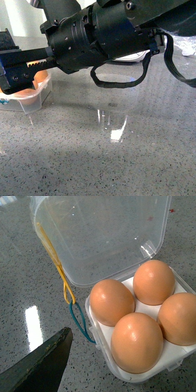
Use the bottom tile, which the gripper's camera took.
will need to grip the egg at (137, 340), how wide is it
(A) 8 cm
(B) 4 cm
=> (B)
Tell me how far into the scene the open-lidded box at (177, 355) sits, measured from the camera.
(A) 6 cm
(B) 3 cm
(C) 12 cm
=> (C)
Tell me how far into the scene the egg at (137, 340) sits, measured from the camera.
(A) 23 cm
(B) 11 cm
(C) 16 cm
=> (B)
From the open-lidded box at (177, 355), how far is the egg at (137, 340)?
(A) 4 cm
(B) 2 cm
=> (A)
